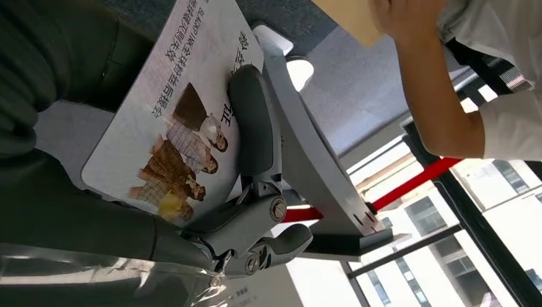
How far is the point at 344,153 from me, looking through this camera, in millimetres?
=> 3659
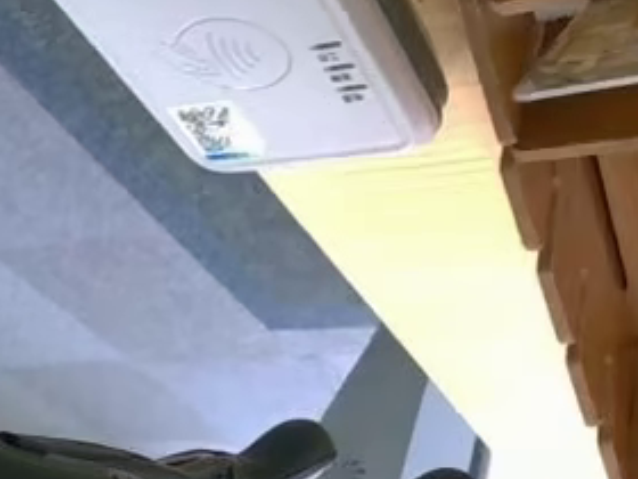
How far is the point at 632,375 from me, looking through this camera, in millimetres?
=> 257
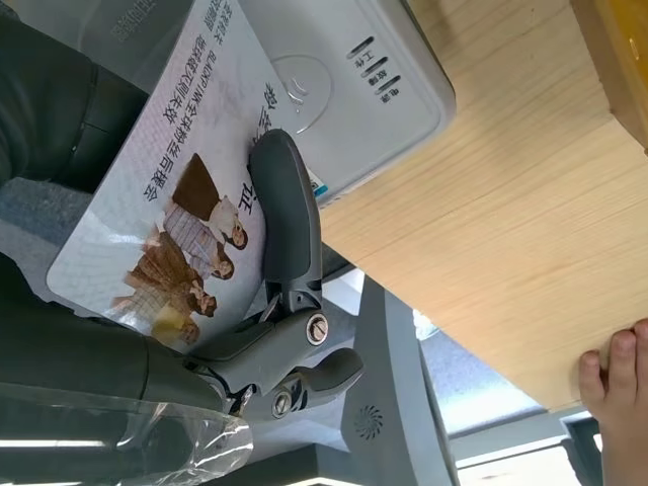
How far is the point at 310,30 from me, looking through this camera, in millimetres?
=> 126
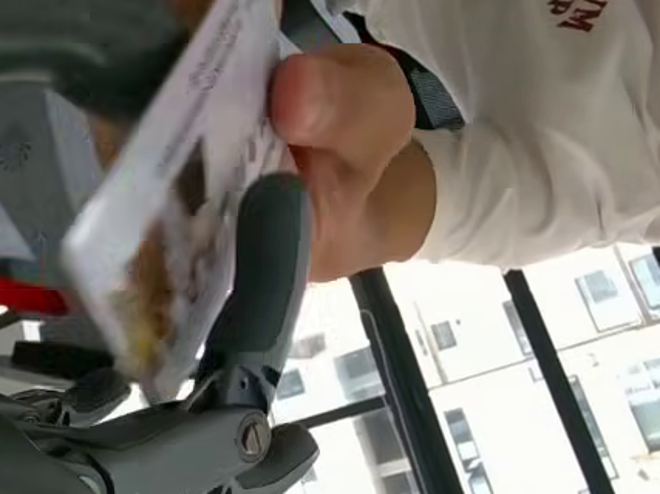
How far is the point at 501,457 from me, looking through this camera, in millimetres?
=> 3354
